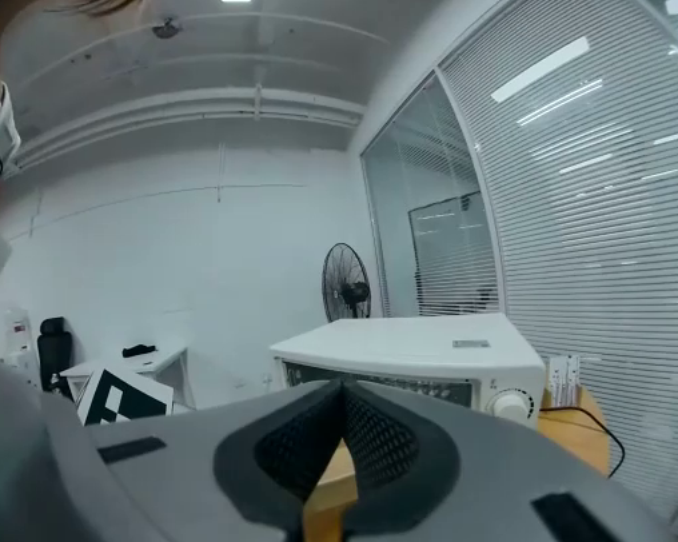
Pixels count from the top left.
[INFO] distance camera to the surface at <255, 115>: 1.5 m
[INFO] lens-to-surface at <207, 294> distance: 1.6 m
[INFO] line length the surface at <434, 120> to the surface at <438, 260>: 0.9 m
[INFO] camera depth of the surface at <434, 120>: 1.0 m
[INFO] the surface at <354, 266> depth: 1.7 m
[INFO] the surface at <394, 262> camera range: 1.6 m
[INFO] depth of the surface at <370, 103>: 1.6 m
